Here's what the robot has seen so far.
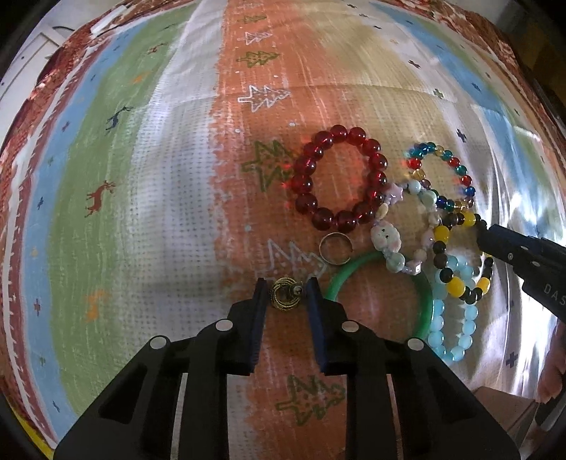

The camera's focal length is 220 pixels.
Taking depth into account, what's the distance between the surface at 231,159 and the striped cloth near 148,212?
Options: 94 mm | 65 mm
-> 65 mm
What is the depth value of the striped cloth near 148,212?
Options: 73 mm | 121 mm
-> 121 mm
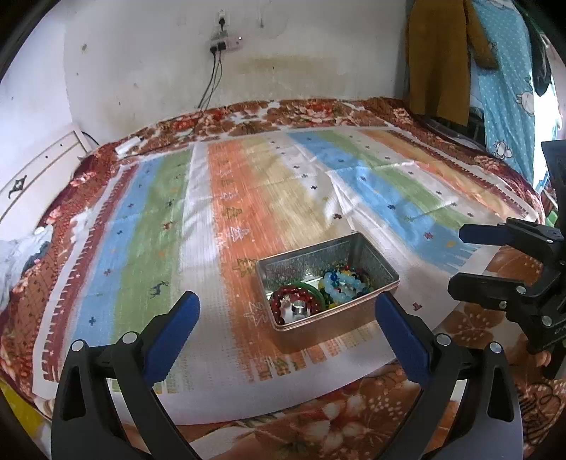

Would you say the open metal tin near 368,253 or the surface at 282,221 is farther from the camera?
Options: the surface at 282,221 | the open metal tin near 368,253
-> the surface at 282,221
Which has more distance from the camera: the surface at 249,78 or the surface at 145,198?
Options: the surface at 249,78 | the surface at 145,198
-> the surface at 249,78
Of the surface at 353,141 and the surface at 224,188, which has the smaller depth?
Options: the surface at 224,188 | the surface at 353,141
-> the surface at 224,188
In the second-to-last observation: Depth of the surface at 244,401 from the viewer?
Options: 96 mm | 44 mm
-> 96 mm
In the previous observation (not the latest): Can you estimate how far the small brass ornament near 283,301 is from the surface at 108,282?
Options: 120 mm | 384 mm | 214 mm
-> 120 mm
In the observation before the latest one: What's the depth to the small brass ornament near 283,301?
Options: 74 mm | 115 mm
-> 115 mm
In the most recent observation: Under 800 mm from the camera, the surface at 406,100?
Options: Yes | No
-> No
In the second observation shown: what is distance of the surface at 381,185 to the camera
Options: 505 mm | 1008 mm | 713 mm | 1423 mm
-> 505 mm
